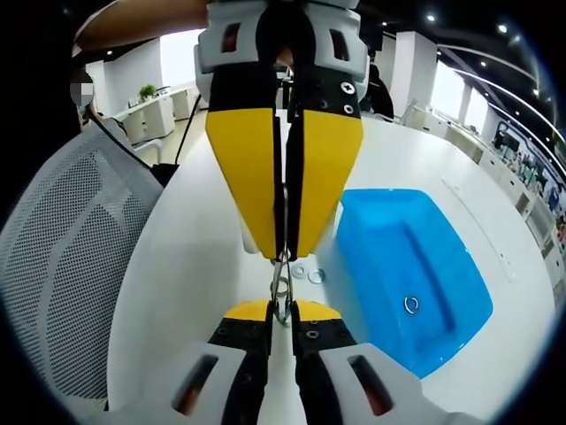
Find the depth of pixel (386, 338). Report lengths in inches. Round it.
4 in from the camera.
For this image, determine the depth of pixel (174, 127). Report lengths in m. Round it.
That's 2.77 m.
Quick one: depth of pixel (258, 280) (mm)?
Depth: 157 mm.
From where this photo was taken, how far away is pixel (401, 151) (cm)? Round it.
Around 40 cm.
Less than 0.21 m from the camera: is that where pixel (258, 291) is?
yes
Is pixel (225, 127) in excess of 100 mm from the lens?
no
